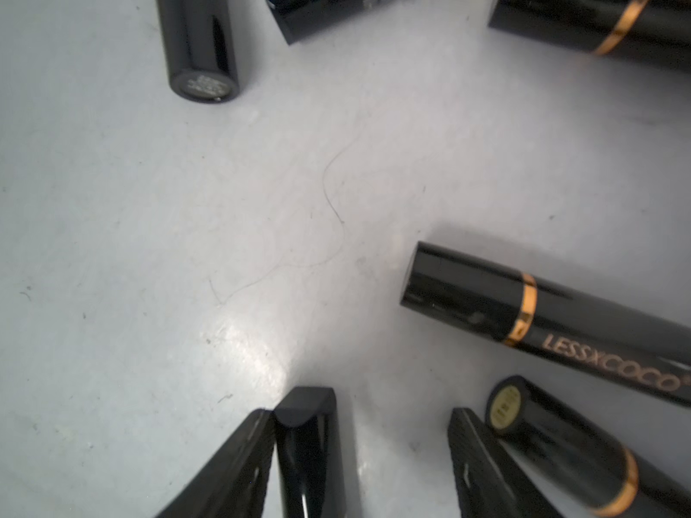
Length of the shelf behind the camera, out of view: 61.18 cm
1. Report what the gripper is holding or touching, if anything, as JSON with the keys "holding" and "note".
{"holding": null, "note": "Nothing is clearly gripped; a black stick-like object lies between the fingers."}
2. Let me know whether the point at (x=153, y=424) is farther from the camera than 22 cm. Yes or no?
No.
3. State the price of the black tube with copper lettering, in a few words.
Can't tell from the photo.
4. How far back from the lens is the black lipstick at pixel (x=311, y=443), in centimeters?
8.4
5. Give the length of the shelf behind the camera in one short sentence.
The shelf behind the camera is 61.18 cm long.
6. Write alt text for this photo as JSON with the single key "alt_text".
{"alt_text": "Black cosmetic-style tubes, some with copper-colored bands, scattered on a pale gray surface, with two dark gripper fingertips at the bottom."}
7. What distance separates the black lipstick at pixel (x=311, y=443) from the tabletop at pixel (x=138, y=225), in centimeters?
9.5
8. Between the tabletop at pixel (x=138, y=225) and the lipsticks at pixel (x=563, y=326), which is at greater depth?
tabletop
